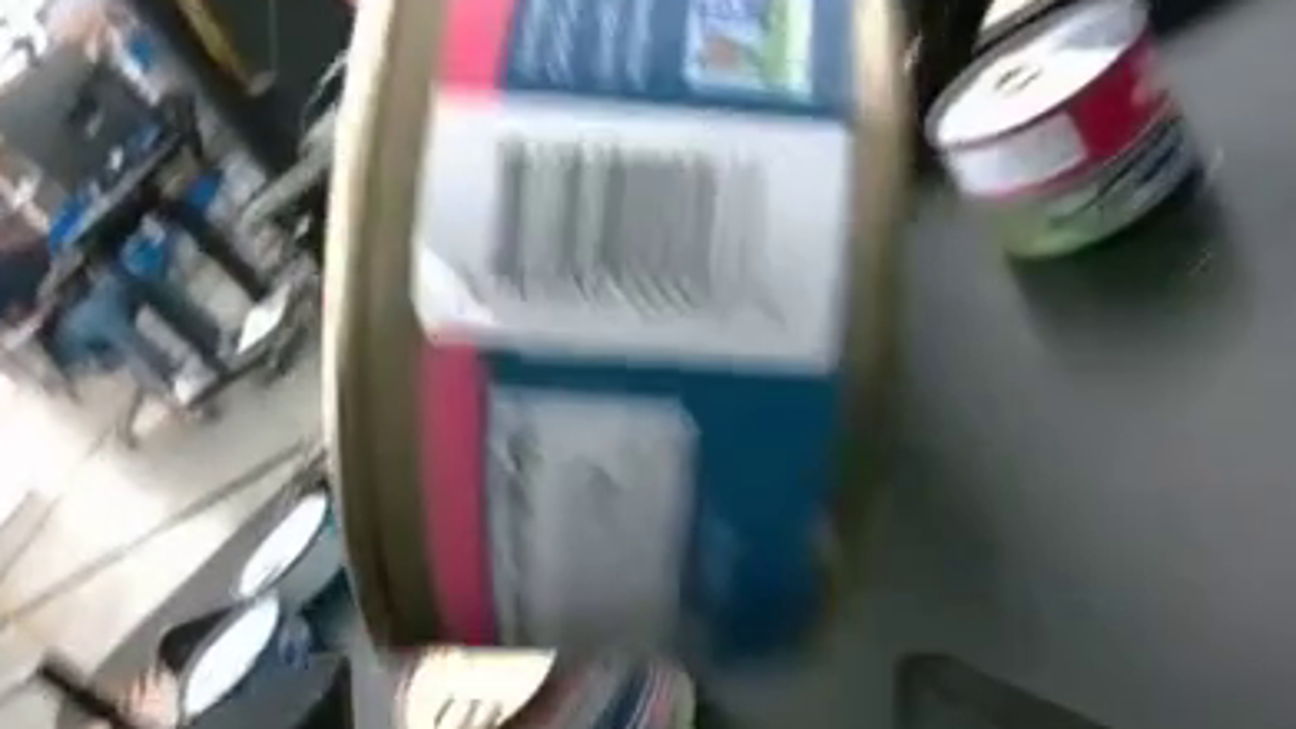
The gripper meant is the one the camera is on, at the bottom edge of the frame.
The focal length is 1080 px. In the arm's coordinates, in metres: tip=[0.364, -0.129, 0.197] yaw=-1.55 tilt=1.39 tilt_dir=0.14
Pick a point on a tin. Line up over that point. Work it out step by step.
Tin: pixel (1062, 137)
Going straight down, the gripper lands at: (629, 697)
Error right in the picture ≈ 0.146 m
Error up in the picture ≈ 0.336 m
Picture right, in the arm's axes = (cos(yaw), sin(yaw)) = (cos(-1.55), sin(-1.55)) = (0.021, -1.000)
Picture up, in the arm's axes = (-sin(yaw), cos(yaw)) = (1.000, 0.021)
Move = error right * picture right + error up * picture up = 0.146 * (0.021, -1.000) + 0.336 * (1.000, 0.021) = (0.339, -0.139) m
Goal = tip + move = (0.364, -0.129) + (0.339, -0.139) = (0.703, -0.268) m
Length of the move = sqrt(0.339^2 + (-0.139)^2) = 0.366 m
Already lined up (within 0.02 m)? 0.366 >= 0.02, so no
